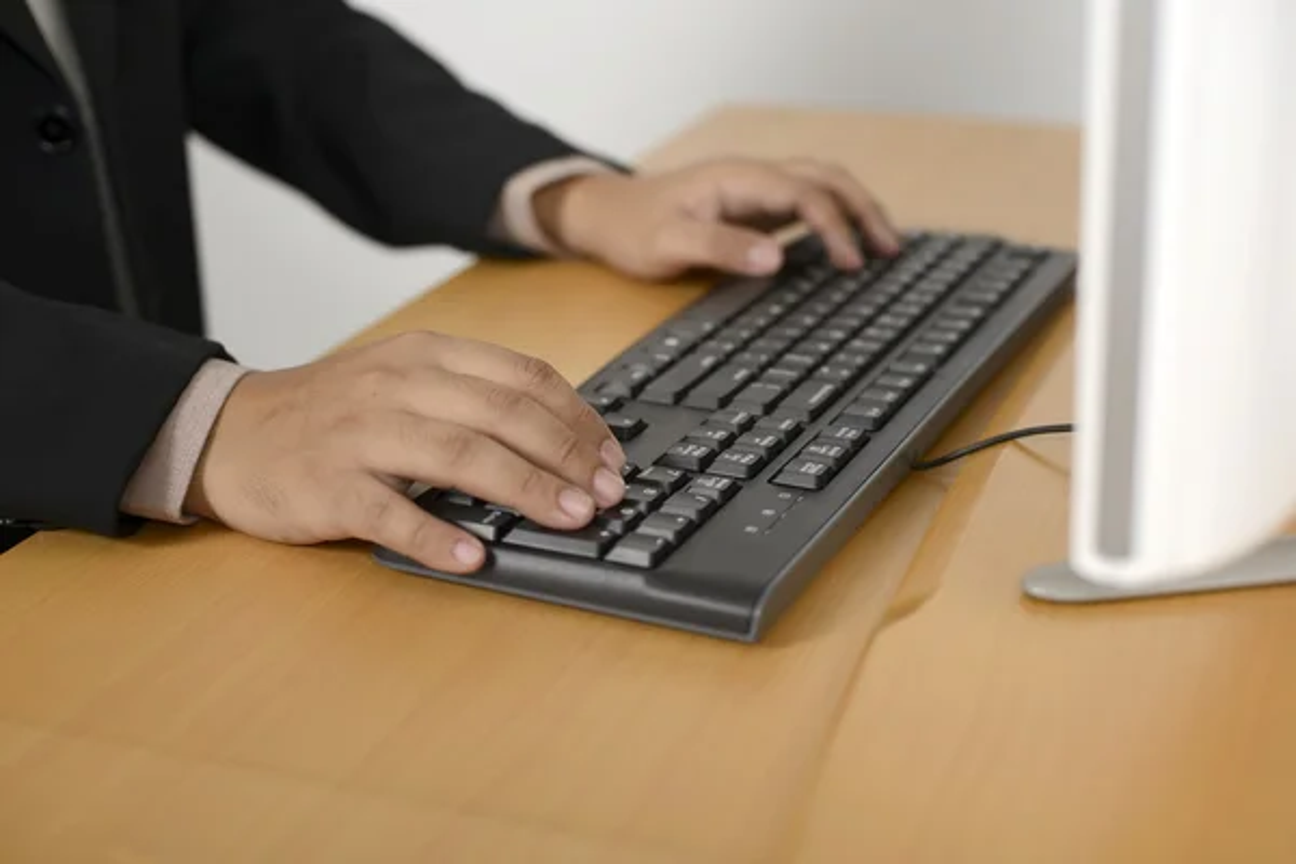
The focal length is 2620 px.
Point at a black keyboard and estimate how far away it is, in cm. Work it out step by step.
Location: (774, 428)
Edge pixels: (502, 590), (1065, 253)
Span in the image = sqrt((1065 - 502)**2 + (590 - 253)**2) = 656 px
Real span ~ 27.8 cm
Distance = focal length * real span / span in the image = 2620 * 27.8 / 656 = 111.0 cm
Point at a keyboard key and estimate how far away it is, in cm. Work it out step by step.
Location: (562, 541)
Edge pixels: (506, 536), (612, 543)
Span in the image = sqrt((612 - 506)**2 + (543 - 536)**2) = 106 px
Real span ~ 4.0 cm
Distance = focal length * real span / span in the image = 2620 * 4.0 / 106 = 98.9 cm
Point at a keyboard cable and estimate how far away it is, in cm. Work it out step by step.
Location: (992, 443)
Edge pixels: (912, 467), (1074, 424)
Span in the image = sqrt((1074 - 912)**2 + (467 - 424)**2) = 168 px
Real span ~ 7.3 cm
Distance = focal length * real span / span in the image = 2620 * 7.3 / 168 = 113.8 cm
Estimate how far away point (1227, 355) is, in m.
0.870
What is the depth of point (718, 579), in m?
0.974
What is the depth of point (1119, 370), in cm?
85.6
